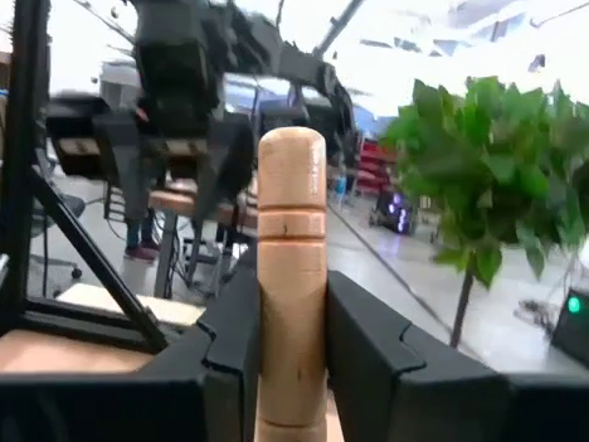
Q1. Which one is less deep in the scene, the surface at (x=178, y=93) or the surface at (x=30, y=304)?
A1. the surface at (x=178, y=93)

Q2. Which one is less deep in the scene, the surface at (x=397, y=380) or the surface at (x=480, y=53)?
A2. the surface at (x=397, y=380)

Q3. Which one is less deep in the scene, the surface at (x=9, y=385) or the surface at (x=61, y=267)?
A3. the surface at (x=9, y=385)

